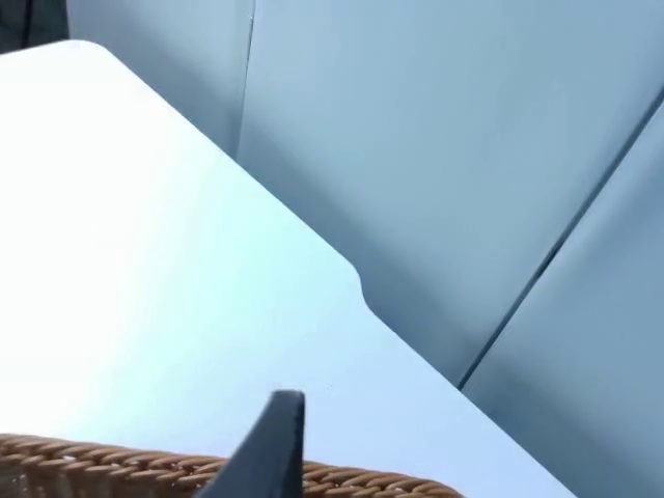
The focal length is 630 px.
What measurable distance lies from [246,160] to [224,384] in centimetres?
34.3

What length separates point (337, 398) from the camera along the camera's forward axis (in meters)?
0.53

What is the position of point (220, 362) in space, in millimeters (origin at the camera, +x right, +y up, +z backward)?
(-92, -79, -526)

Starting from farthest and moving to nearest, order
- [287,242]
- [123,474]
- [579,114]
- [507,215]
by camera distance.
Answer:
[287,242], [507,215], [579,114], [123,474]

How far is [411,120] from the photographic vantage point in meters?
0.56

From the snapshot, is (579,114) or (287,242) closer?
(579,114)

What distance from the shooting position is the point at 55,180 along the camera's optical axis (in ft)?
2.02

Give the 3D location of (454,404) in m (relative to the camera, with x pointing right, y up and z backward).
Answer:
(0.109, -0.121, -0.559)

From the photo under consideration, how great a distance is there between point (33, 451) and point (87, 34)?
72.9 cm

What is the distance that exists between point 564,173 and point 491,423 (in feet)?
0.73

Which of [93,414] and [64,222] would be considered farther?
[64,222]

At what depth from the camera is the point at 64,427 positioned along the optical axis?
18.12 inches

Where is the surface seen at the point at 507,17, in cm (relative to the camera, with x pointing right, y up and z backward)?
(12.7, 18.0, -45.8)

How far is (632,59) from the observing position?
0.41 meters

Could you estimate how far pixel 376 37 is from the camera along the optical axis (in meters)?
0.55

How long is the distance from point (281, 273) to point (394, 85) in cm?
20.1

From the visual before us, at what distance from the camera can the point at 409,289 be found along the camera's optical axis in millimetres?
661

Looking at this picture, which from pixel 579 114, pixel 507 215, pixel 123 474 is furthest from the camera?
pixel 507 215

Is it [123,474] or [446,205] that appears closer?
[123,474]

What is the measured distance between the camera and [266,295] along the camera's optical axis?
584 mm

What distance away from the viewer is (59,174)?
62.0cm

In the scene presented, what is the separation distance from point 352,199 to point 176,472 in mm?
376

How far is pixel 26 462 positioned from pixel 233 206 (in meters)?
0.35
